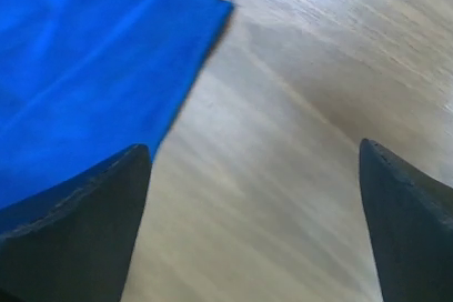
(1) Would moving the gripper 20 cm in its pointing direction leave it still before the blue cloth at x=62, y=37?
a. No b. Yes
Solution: a. No
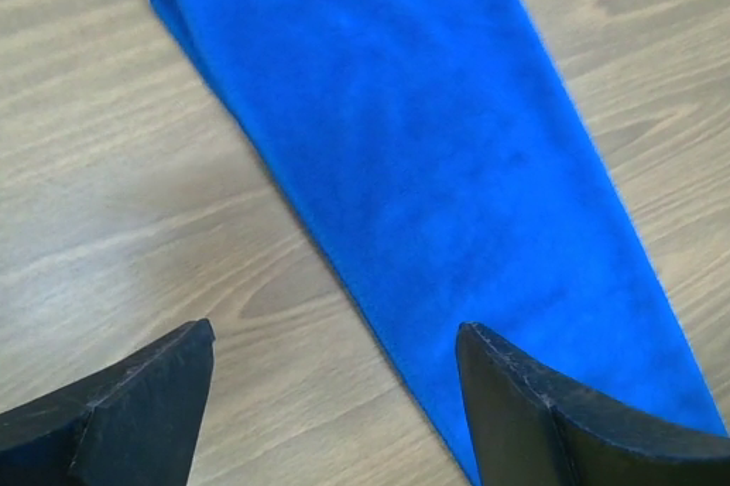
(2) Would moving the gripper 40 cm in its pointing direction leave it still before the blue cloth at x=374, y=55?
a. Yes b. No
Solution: b. No
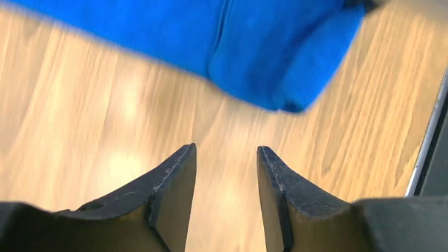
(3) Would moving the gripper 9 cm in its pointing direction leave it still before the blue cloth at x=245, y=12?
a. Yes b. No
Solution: a. Yes
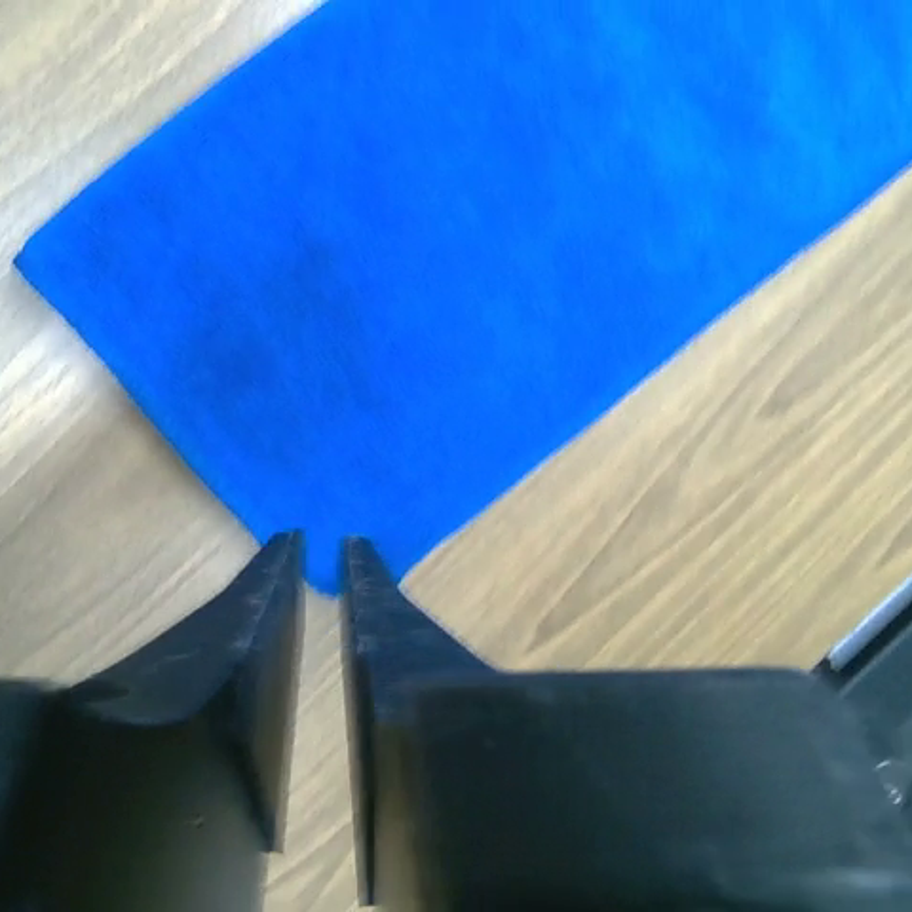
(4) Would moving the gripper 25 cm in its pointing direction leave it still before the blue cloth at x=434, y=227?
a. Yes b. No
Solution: b. No
